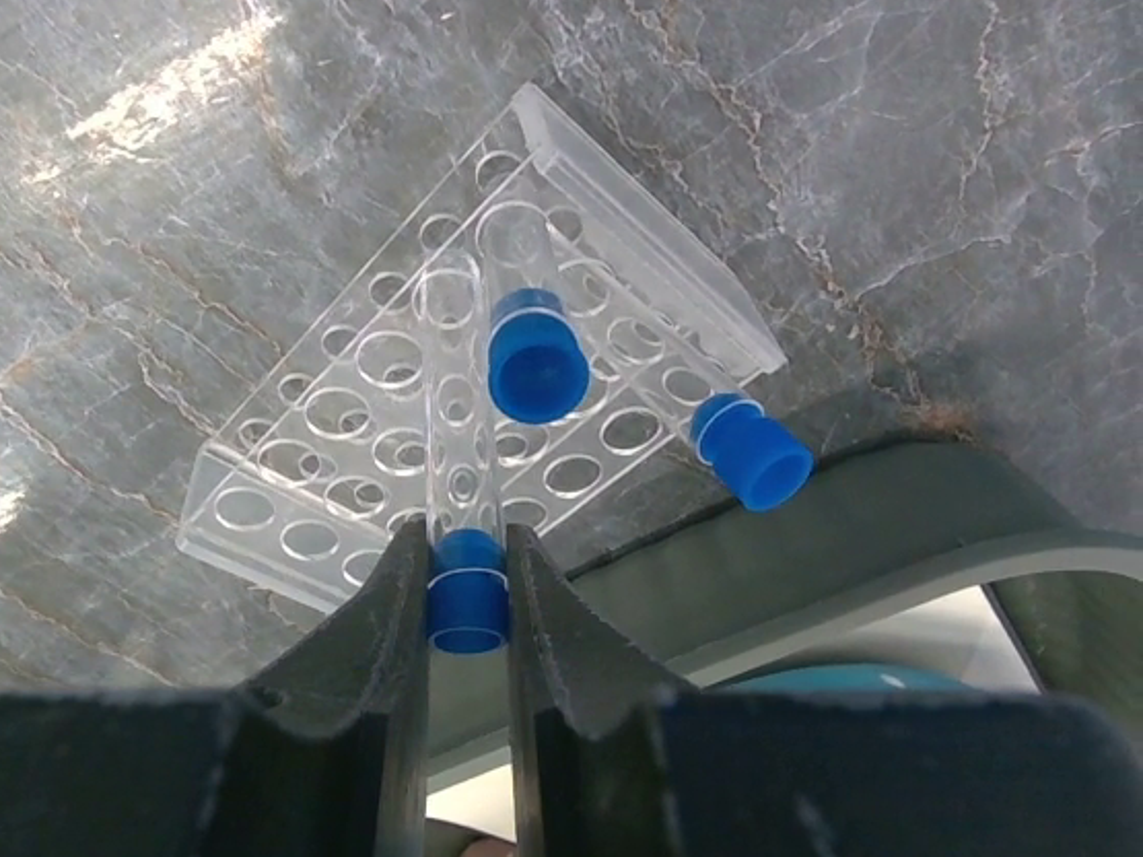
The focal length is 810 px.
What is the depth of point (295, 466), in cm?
21.7
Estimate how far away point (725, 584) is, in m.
0.231
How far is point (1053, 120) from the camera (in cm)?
18.3
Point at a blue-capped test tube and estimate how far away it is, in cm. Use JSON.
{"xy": [468, 581], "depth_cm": 12.0}
